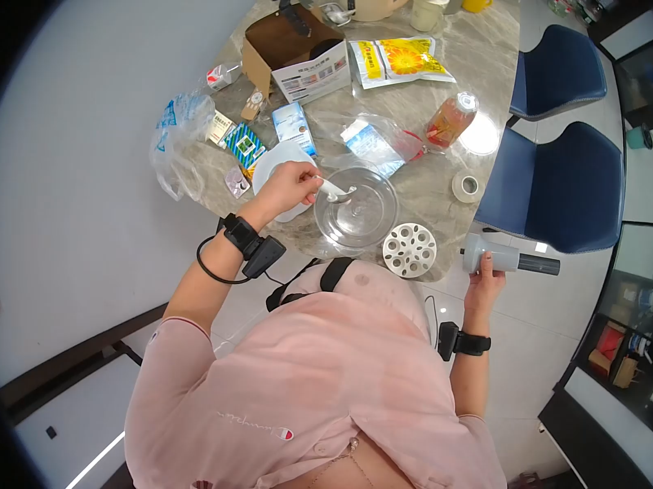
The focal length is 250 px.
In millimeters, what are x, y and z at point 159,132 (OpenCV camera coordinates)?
(-413, -269, 465)

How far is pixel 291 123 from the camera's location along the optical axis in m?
0.524

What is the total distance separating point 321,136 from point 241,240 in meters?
0.333

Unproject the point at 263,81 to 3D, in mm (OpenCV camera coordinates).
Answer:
(-137, -330, 423)

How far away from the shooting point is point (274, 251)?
0.356 meters

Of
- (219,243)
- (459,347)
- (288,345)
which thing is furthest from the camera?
(459,347)

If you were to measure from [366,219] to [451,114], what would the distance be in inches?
11.53

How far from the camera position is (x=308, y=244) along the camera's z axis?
0.578m

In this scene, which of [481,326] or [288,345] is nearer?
[288,345]

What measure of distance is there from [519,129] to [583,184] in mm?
700

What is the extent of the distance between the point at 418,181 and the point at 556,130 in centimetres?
135.9

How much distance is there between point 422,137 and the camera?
0.517 meters

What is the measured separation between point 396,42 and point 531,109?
70.8 cm

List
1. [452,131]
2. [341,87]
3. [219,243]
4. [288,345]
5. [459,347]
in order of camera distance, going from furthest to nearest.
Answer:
[341,87] > [452,131] > [459,347] > [219,243] > [288,345]

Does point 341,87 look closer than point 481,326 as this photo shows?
No

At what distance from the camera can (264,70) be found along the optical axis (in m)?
0.399

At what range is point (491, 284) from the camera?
344 millimetres

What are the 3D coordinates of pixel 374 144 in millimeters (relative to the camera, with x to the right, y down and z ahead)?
(100, -216, 503)

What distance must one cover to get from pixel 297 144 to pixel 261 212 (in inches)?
9.75

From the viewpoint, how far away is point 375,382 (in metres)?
0.220

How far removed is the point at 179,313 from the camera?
311mm

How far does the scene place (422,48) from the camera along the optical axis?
0.437 m
